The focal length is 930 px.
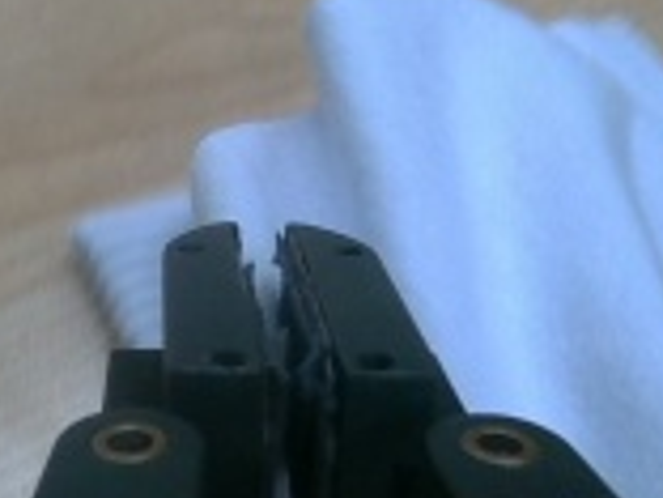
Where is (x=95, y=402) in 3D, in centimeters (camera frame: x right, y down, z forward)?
(-3.6, 2.3, 13.4)

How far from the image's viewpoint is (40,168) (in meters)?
0.150

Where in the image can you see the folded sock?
[571, 219]

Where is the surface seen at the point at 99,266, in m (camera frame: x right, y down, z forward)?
(-0.036, 0.003, 0.141)

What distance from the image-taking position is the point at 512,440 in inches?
3.10

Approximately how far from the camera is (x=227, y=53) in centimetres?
16.8

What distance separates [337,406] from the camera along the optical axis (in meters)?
0.084

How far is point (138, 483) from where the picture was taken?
0.227ft

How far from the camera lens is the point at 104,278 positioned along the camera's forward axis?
0.140 meters

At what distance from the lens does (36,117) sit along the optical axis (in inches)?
6.08

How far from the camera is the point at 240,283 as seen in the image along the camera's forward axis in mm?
99

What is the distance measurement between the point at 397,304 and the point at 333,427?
1.7cm
